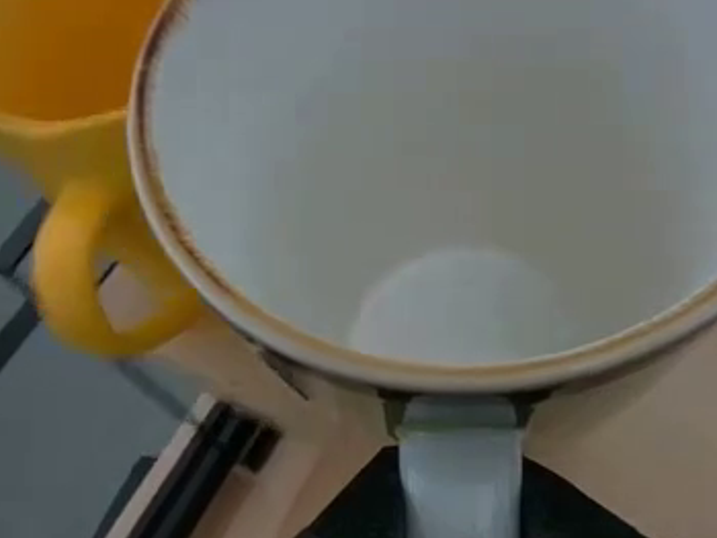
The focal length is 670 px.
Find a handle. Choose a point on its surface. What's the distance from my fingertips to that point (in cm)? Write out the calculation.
Where the fingertips would meet: pixel (460, 484), depth ≈ 11.0 cm
Handle: pixel (91, 228), depth ≈ 13.6 cm
Forward = object depth - fingertip depth = 13.6 - 11.0 = 2.6 cm
Right of the fingertips ≈ -7.3 cm
Down from the fingertips ≈ -4.8 cm
Total distance = √(forward² + right² + down²) = √(2.6² + (-7.3)² + (-4.8)²) = 9.1 cm
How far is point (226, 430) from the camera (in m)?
0.346
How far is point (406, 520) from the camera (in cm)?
8.3
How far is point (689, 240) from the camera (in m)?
0.099
